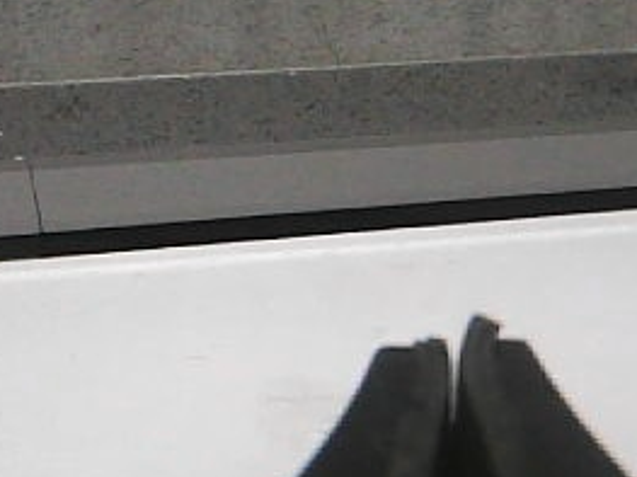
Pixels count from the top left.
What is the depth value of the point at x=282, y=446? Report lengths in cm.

48.7 centimeters.

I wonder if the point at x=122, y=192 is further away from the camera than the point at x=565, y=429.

Yes.

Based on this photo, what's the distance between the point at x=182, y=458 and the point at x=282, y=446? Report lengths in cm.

3.9 centimeters.

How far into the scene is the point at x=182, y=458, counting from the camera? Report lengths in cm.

48.5 centimeters.

